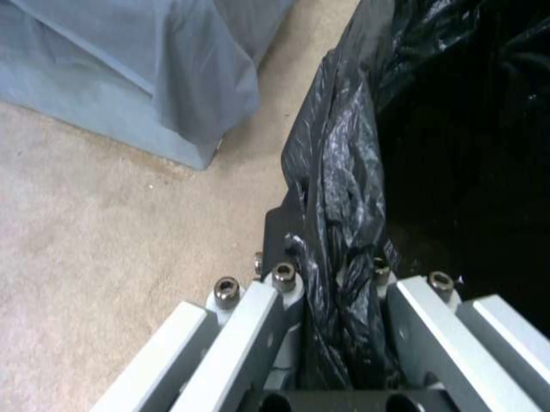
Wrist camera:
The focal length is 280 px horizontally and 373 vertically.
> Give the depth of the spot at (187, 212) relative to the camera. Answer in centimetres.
52.6 centimetres
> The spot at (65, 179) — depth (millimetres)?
584 millimetres
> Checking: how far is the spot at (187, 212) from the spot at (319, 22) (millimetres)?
526 millimetres
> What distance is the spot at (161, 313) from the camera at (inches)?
17.5 inches
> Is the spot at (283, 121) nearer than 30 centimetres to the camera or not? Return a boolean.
false
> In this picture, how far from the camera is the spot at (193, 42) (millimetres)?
358 millimetres
